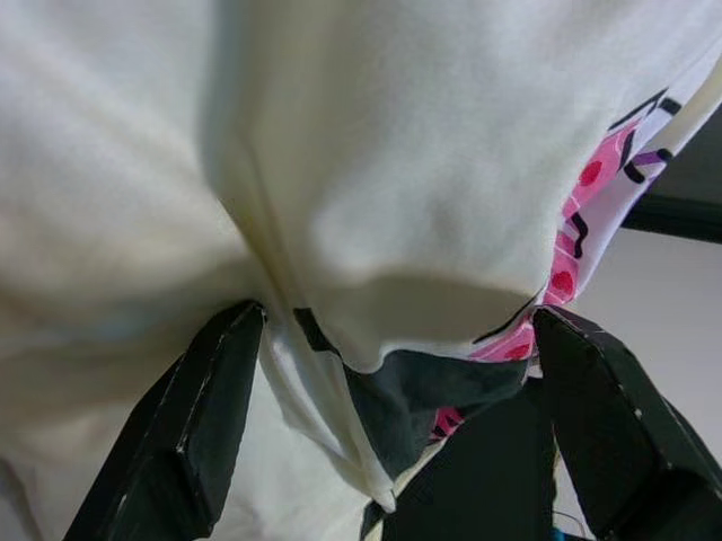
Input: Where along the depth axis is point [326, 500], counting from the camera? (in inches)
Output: About 6.7 inches from the camera.
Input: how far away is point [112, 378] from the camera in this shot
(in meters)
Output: Estimated at 0.098 meters.
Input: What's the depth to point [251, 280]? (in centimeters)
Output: That's 9.8 centimeters.
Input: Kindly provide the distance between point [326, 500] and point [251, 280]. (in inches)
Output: Looks like 4.3 inches.
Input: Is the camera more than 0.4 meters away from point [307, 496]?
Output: No
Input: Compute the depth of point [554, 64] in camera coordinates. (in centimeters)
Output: Somewhere near 6.9 centimeters.
